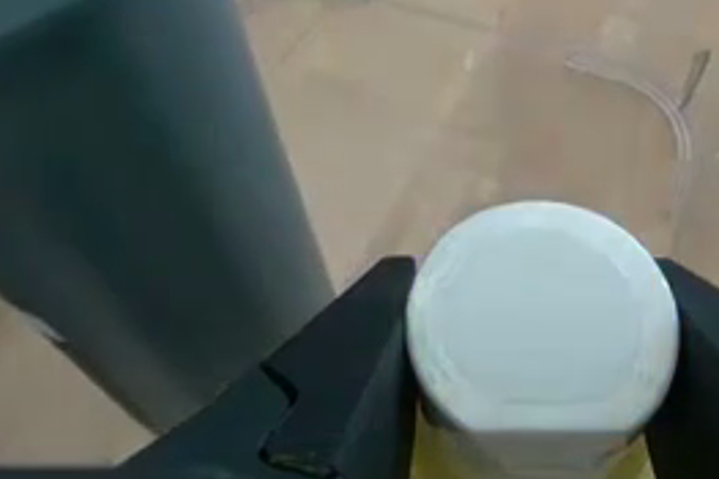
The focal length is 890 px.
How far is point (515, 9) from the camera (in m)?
0.264
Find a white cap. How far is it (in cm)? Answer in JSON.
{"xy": [545, 329], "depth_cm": 8.3}
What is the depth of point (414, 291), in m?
0.088
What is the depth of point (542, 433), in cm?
7.9
